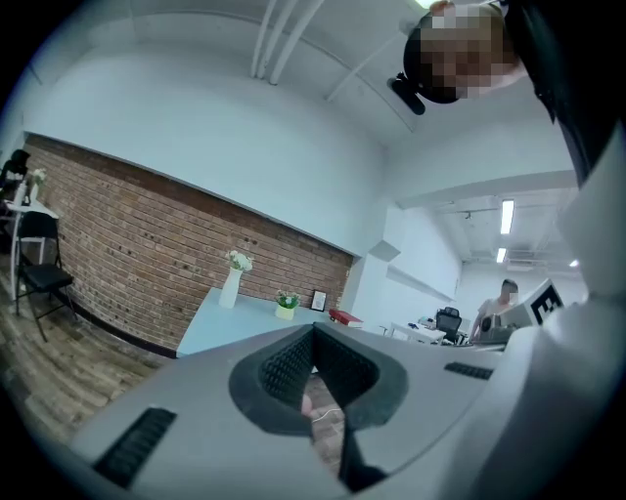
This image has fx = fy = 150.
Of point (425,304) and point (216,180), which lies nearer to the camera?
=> point (216,180)
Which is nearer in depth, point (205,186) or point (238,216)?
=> point (205,186)
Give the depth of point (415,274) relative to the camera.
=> roughly 2193mm
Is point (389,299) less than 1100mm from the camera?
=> no
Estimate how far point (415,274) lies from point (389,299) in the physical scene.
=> roughly 622mm
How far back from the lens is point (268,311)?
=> roughly 1035mm
